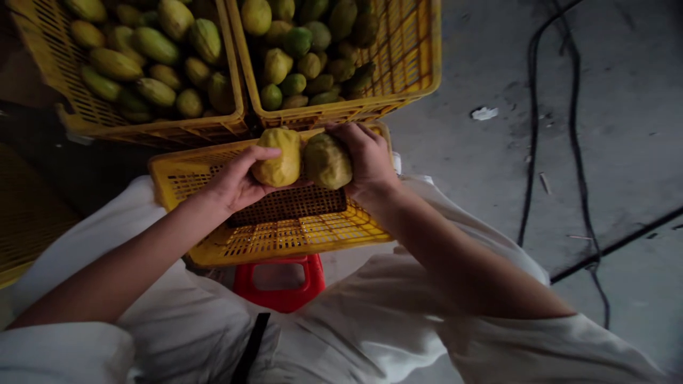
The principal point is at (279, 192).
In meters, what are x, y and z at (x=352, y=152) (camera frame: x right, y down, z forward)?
(0.071, -0.052, 0.161)

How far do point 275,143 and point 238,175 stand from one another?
0.193ft

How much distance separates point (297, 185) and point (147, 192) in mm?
347

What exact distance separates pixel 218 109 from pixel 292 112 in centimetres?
16.9

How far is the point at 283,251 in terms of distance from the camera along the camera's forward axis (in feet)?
1.296

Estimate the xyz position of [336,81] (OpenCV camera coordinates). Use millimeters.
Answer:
(153, -393, 443)

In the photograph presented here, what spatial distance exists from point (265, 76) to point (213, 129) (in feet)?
0.685

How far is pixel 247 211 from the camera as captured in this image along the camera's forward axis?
2.019 ft

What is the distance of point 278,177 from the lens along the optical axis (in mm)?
184

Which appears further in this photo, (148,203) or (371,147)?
(148,203)

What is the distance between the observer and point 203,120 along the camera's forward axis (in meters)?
0.326

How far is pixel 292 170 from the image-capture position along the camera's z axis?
0.602ft

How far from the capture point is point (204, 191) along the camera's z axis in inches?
7.19

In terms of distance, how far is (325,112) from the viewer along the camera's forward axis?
32.7 centimetres

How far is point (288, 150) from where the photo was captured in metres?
0.176

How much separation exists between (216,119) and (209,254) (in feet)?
1.382

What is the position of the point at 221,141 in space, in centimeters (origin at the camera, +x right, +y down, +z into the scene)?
(-17.6, -20.8, 50.9)

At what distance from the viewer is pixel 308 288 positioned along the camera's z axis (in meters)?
0.462

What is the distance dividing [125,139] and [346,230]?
63.8 centimetres
